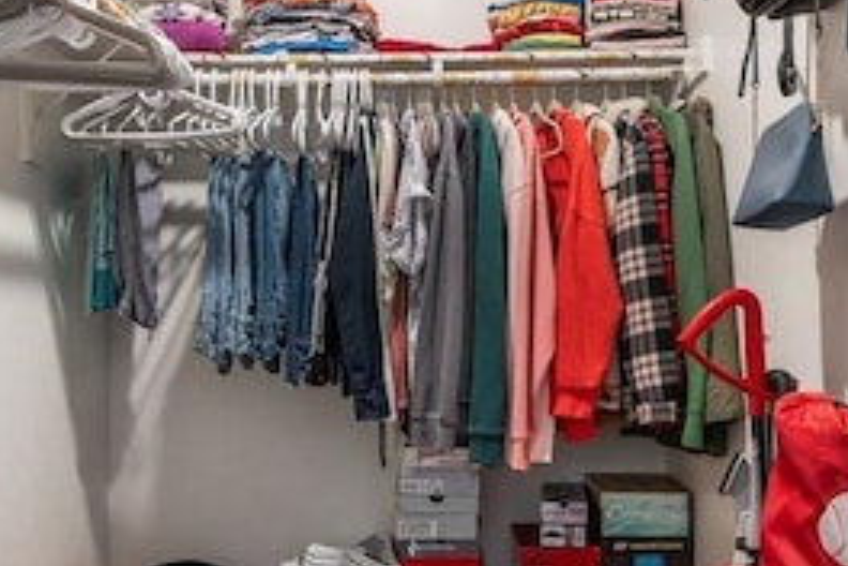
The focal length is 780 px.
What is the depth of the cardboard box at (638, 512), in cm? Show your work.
Edge pixels: (593, 508), (692, 508)
True span ≈ 27.3 cm
Span in the image = 692 - 593 = 99 px
Distance from the camera = focal length * true span / span in the image = 780 * 27.3 / 99 = 215.1 cm
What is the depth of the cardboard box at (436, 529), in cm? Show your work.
Edge pixels: (394, 529), (480, 529)
True span ≈ 24.8 cm
Span in the image = 480 - 394 = 86 px
Distance from the camera = focal length * true span / span in the image = 780 * 24.8 / 86 = 224.9 cm
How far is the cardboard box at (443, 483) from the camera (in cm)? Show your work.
Edge pixels: (396, 483), (481, 483)
True span ≈ 24.6 cm
Span in the image = 481 - 396 = 85 px
Distance from the camera = focal length * true span / span in the image = 780 * 24.6 / 85 = 225.7 cm
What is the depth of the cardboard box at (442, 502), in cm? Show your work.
Edge pixels: (395, 504), (480, 504)
True span ≈ 24.7 cm
Span in the image = 480 - 395 = 85 px
Distance from the camera = focal length * true span / span in the image = 780 * 24.7 / 85 = 226.7 cm
